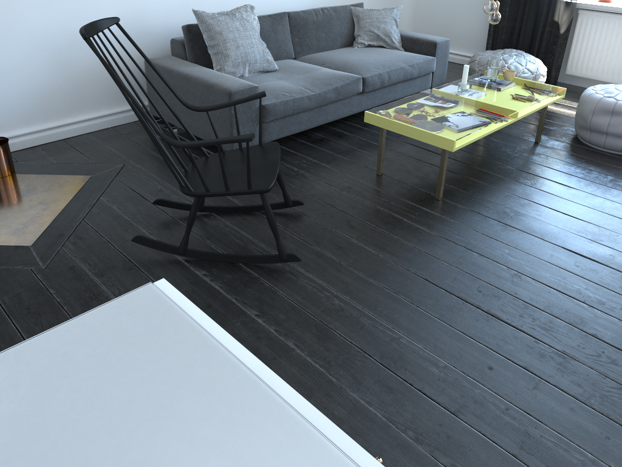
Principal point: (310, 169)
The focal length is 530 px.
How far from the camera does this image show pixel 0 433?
859 cm

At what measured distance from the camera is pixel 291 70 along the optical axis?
3.95 metres

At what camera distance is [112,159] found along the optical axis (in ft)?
11.1

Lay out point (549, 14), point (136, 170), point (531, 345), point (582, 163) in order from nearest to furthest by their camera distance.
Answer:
1. point (531, 345)
2. point (136, 170)
3. point (582, 163)
4. point (549, 14)

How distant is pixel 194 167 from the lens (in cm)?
254

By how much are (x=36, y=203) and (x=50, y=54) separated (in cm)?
112

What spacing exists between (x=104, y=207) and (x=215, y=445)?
7.38 meters

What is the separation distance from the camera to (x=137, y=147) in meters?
3.57

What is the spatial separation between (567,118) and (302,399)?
4.07 meters

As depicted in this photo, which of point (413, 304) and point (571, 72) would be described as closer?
point (413, 304)

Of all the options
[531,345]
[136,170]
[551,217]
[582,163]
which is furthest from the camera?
[582,163]

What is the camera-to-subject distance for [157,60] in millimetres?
3728

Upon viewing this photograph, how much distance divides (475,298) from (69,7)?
3.00 m

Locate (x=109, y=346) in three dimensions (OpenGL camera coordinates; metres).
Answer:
(-3.61, -3.15, -9.56)

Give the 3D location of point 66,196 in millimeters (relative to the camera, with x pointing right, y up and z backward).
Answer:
(-1342, -145, -2937)

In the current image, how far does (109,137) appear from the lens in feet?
12.2

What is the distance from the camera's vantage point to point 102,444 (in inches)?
345

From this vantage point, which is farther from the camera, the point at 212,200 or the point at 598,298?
the point at 212,200

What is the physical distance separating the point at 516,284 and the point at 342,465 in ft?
23.9

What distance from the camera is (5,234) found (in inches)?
101

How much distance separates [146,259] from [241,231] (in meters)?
0.47

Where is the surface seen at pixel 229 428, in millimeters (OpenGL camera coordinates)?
(-1363, -4322, -8923)

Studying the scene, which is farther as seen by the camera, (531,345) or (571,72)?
(571,72)
